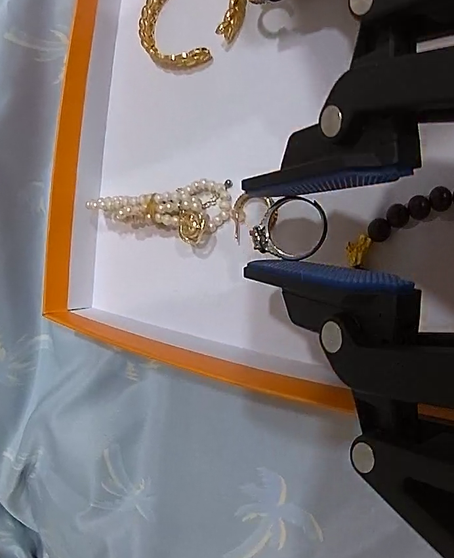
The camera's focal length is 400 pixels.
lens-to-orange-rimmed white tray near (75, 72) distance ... 0.168 meters.
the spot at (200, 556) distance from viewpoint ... 0.164 meters.
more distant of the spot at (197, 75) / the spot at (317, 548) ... The spot at (197, 75).
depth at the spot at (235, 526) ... 0.157 meters.
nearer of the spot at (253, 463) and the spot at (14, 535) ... The spot at (253, 463).
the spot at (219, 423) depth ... 0.166 meters.
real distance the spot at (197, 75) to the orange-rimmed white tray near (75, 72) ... 0.062 meters.
